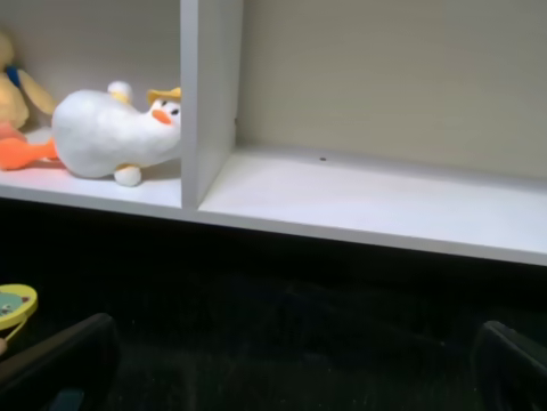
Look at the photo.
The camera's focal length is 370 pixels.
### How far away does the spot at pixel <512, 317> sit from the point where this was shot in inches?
14.1 inches.

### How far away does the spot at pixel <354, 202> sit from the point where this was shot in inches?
14.2 inches.

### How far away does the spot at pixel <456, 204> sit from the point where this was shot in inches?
14.9 inches.

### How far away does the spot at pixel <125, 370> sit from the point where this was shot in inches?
11.1 inches.

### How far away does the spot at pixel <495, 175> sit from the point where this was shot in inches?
18.4 inches.

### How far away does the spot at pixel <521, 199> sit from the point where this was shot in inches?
15.9 inches.

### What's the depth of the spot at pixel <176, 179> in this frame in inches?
14.4 inches.

